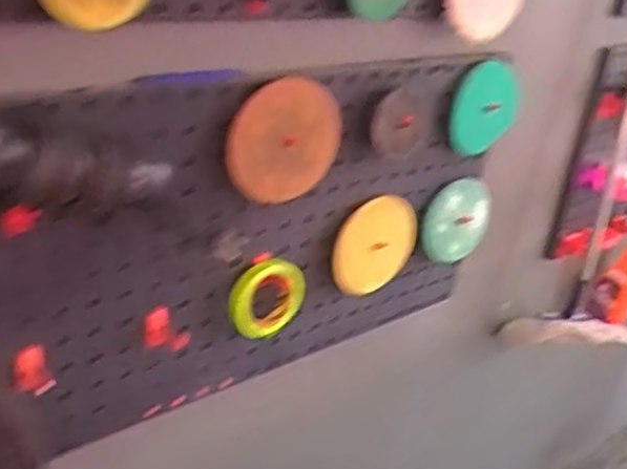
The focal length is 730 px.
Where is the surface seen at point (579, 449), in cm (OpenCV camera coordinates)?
(73.4, 59.4, 200.3)

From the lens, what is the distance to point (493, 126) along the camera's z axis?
41.76 inches

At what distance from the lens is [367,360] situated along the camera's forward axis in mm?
1151

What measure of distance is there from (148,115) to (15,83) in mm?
125

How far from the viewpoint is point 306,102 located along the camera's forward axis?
80.7 cm

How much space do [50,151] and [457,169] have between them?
64.2 cm

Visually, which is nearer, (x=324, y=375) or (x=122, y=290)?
(x=122, y=290)

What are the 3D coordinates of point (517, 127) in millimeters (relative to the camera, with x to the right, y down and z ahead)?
(349, -184, 1248)

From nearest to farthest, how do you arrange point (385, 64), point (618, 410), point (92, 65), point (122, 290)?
point (92, 65), point (122, 290), point (385, 64), point (618, 410)

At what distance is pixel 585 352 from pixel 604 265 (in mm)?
188

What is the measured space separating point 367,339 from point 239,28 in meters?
0.570

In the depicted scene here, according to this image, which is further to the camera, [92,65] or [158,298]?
[158,298]

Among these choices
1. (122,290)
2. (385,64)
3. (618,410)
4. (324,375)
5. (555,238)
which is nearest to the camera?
(122,290)

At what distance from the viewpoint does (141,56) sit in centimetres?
69.7

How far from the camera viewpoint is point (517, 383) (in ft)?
5.040

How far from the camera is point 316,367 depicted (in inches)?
42.80

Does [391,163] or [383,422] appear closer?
[391,163]

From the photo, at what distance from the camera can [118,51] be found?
0.668 metres

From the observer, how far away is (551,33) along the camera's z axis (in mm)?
1190

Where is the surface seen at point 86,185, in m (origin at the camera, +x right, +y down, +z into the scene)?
(-0.200, -0.044, 0.652)

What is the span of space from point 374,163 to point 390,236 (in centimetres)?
11.0

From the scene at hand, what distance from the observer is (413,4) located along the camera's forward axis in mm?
911

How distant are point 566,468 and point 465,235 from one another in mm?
1159
